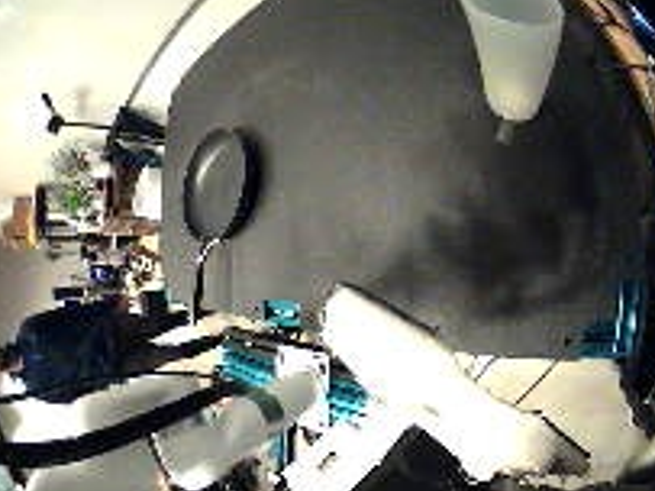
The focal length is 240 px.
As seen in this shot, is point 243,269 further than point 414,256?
Yes

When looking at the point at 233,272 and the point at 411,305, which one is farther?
the point at 233,272

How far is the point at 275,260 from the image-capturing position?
1.425 ft

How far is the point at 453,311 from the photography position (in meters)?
0.279

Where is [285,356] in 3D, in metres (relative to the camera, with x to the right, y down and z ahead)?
(-0.089, 0.253, 0.515)

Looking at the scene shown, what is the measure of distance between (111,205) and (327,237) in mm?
1432

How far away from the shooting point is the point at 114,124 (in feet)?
2.658

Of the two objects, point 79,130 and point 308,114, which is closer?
point 308,114

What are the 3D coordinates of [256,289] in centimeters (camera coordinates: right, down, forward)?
(-13.7, 8.5, 45.8)

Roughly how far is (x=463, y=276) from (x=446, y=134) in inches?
7.00

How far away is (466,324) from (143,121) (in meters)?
1.428

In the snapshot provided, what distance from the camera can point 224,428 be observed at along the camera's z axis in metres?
0.274

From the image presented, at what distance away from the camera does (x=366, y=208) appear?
34.9cm

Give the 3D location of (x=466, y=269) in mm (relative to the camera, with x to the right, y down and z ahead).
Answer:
(166, 25, 276)

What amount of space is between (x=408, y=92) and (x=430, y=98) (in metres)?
0.035

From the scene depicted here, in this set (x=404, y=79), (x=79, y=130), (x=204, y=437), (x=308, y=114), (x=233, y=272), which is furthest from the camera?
(x=79, y=130)

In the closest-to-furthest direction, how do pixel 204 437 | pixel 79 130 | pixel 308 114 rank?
pixel 204 437 < pixel 308 114 < pixel 79 130

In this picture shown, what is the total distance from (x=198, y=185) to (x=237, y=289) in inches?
11.89

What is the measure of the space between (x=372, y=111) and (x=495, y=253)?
0.256 m

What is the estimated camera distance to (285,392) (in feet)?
1.262

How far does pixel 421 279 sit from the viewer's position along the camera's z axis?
30.3 cm

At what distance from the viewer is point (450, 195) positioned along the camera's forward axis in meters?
0.292

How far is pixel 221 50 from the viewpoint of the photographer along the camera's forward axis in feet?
1.998
